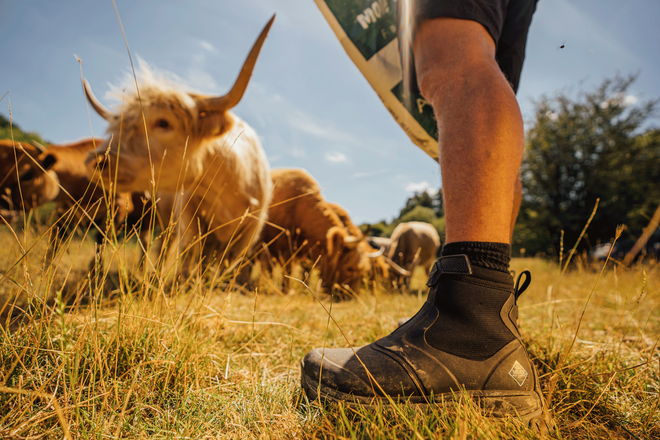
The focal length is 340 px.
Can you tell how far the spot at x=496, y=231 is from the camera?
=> 44.2cm
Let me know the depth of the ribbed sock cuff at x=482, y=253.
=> 43.6cm
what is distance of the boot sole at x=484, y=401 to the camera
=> 39.7cm
